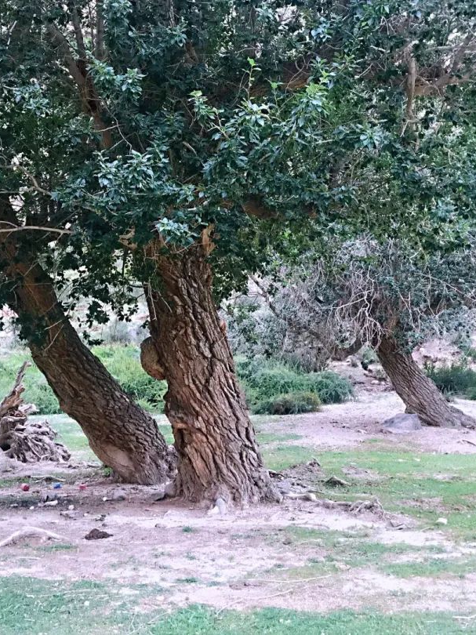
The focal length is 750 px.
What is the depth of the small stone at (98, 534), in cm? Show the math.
Edges: (84, 538), (112, 534)
True size ~ 28.5 cm
Size in the image = sqrt((112 - 84)**2 + (538 - 534)**2) = 28 px
Depth = focal length * true size / size in the image = 750 * 28.5 / 28 = 763.4 cm
